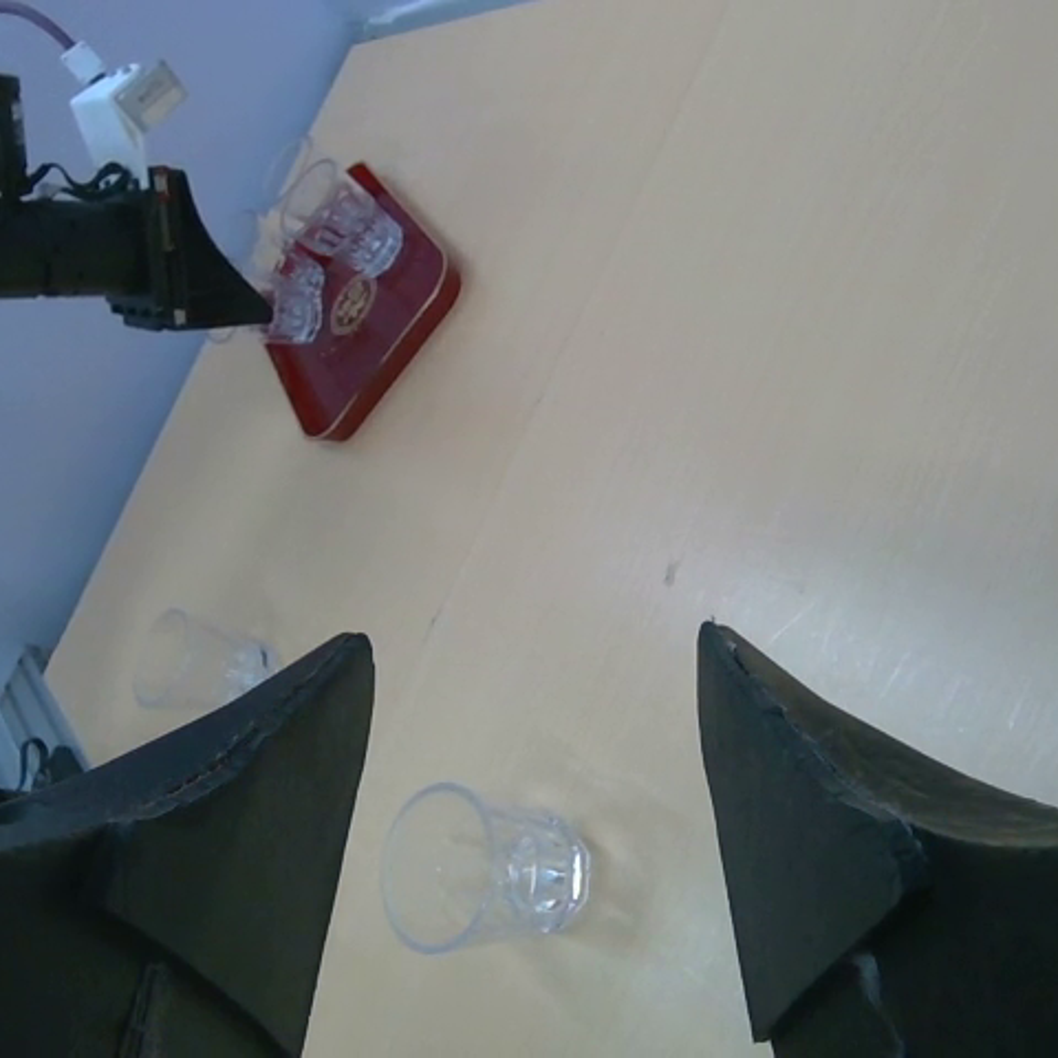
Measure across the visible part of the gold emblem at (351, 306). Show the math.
Actual size ≈ 5.0 cm
Edge pixels: (337, 335), (366, 278)
Size in the image = sqrt((366 - 337)^2 + (335 - 278)^2) = 64 px
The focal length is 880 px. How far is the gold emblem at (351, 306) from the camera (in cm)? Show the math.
Depth = focal length * actual size / size in the image = 880 * 5.0 / 64 = 68.8 cm
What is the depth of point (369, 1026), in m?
0.431
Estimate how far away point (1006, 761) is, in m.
0.290
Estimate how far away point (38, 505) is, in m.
0.858
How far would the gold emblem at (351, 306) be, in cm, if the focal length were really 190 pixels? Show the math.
Depth = focal length * actual size / size in the image = 190 * 5.0 / 64 = 14.8 cm
